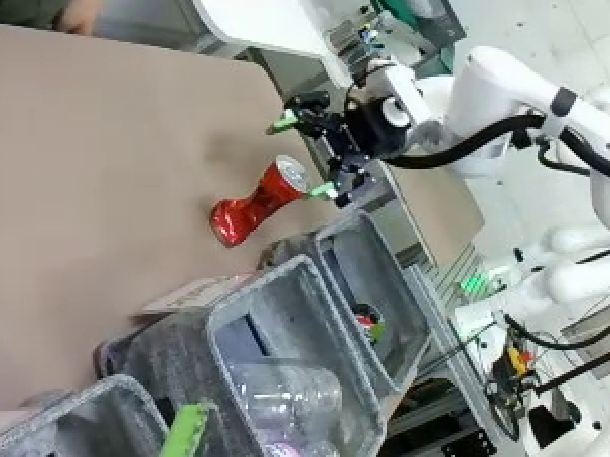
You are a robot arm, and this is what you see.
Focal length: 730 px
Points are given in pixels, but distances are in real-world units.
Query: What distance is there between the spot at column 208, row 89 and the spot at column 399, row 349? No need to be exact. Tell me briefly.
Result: About 48 centimeters, straight-line.
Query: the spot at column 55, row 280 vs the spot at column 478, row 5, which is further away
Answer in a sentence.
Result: The spot at column 478, row 5 is further away.
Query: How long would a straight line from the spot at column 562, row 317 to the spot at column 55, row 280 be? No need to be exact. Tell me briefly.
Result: ~221 centimeters
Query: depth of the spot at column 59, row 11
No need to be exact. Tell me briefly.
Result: Roughly 77 centimeters.
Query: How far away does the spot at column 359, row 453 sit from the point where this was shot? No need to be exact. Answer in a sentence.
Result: It's 73 centimeters away.
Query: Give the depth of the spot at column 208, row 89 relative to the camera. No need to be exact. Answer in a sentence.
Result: The camera is 100 centimeters from the spot at column 208, row 89.
